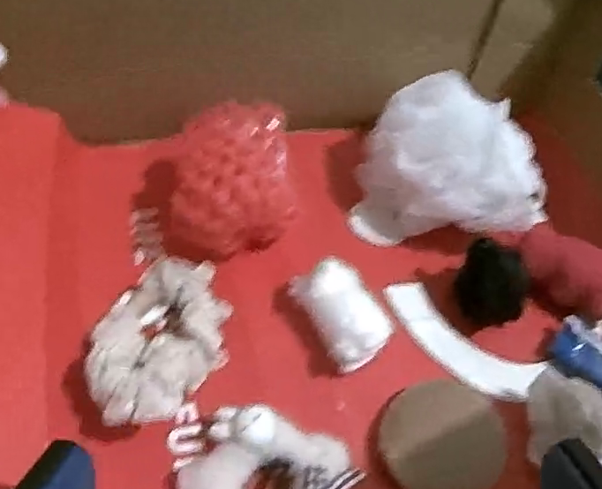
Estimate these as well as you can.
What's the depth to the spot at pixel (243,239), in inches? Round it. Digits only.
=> 9
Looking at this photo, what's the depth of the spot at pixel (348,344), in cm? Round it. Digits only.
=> 21
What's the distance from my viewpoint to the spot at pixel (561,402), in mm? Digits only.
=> 206
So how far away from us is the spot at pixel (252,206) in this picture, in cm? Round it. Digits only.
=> 22
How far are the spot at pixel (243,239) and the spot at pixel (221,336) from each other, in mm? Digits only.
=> 46
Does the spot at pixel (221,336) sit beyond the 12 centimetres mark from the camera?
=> yes
